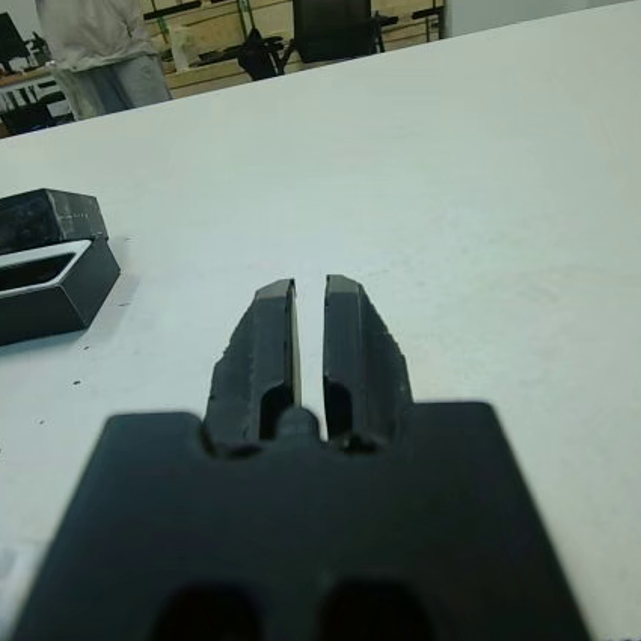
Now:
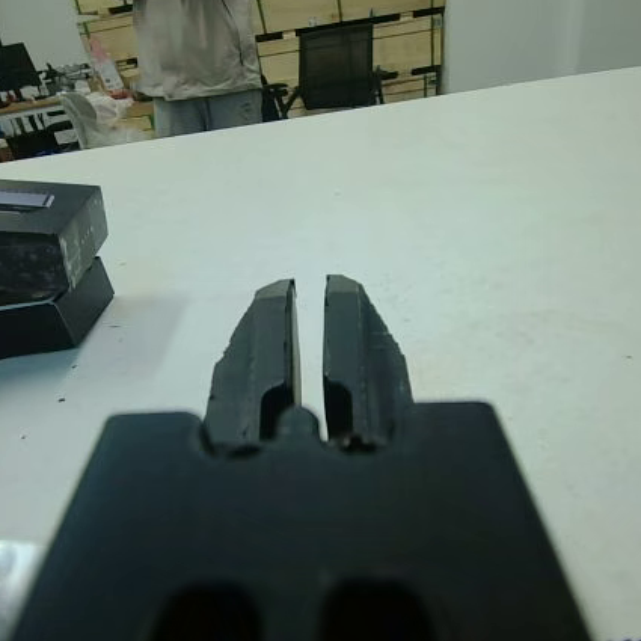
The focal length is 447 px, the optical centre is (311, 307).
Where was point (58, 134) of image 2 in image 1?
[51, 107]
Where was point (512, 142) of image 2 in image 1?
[524, 86]
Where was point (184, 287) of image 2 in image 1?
[191, 260]
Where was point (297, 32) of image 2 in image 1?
out of view
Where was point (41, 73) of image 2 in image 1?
[28, 43]
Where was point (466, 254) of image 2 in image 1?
[481, 210]
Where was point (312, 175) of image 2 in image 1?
[315, 134]
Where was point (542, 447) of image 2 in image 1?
[570, 411]
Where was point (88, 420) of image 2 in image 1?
[102, 401]
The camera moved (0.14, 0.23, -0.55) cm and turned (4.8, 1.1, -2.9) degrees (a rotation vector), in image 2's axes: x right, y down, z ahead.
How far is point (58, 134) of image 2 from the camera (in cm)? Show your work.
In image 1: (51, 107)
Lens distortion: small
Without the rotation = (51, 107) rotated by (-4.8, -1.1, 2.9) degrees = (58, 136)
Disparity in y = 136 - 134 = 2 px, too small to triangulate
Estimated depth ≈ 331.2 cm
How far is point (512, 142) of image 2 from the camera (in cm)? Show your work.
In image 1: (524, 86)
Lens distortion: small
Without the rotation = (524, 86) rotated by (-4.8, -1.1, 2.9) degrees = (516, 143)
Disparity in x = 516 - 512 = 4 px, too small to triangulate
Estimated depth ≈ 40.6 cm
